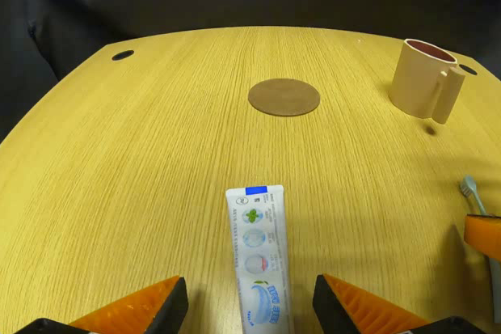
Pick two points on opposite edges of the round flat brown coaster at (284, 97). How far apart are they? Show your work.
True size ~ 8.6 cm
Edge pixels: (247, 97), (320, 97)
Size in the image = 320 - 247 = 73 px
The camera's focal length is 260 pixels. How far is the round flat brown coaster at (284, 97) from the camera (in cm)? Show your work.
Distance = focal length * true size / size in the image = 260 * 8.6 / 73 = 30.6 cm
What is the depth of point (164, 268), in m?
0.169
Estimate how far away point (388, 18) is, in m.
0.443
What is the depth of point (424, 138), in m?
0.242
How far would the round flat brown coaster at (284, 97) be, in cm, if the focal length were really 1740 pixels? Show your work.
Distance = focal length * true size / size in the image = 1740 * 8.6 / 73 = 205.0 cm
